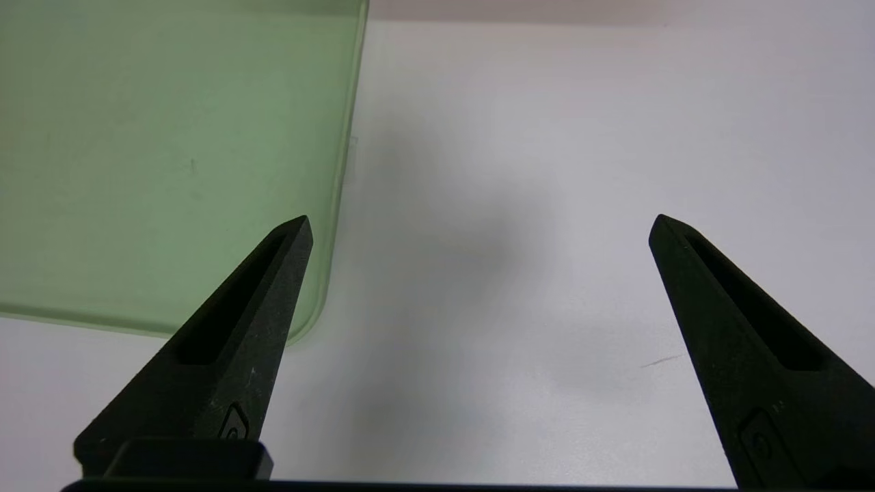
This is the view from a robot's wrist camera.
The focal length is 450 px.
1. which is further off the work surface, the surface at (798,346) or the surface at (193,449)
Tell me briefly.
Of the surface at (798,346) and the surface at (193,449), the surface at (193,449) is higher.
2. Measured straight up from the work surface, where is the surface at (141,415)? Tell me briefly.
The surface at (141,415) is 209 mm above the work surface.
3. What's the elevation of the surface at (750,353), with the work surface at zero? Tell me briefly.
The surface at (750,353) is 186 mm above the work surface.
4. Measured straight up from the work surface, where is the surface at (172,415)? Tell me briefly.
Relative to the work surface, the height of the surface at (172,415) is 208 mm.
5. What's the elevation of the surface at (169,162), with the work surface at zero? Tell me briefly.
The surface at (169,162) is 0 mm above the work surface.
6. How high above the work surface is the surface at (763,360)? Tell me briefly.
Measured up from the work surface, the surface at (763,360) is at 189 mm.
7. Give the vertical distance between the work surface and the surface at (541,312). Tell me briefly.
Measured up from the work surface, the surface at (541,312) is at 0 mm.
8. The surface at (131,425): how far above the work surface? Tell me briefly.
Measured up from the work surface, the surface at (131,425) is at 210 mm.
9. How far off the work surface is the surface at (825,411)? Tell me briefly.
Relative to the work surface, the height of the surface at (825,411) is 197 mm.
